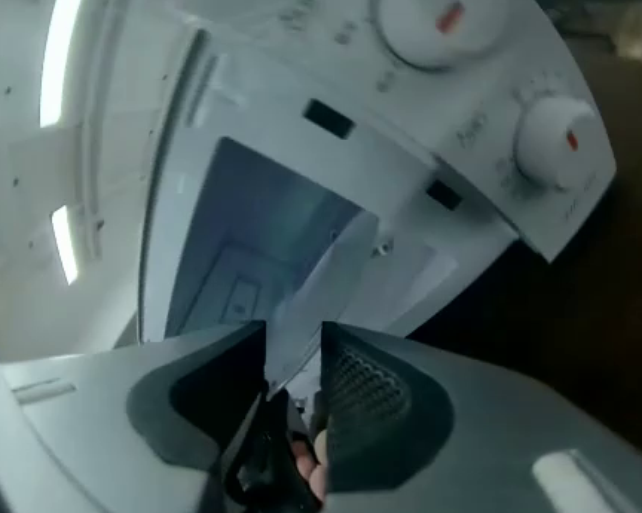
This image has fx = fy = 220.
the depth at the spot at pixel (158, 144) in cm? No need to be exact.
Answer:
9 cm
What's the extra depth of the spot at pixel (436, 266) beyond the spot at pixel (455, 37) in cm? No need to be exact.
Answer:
13 cm
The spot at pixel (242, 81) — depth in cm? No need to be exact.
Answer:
7 cm
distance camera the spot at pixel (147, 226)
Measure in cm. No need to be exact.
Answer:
12 cm
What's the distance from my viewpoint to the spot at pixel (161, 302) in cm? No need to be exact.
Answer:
17 cm
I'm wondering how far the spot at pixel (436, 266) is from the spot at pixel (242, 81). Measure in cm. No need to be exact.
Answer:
18 cm
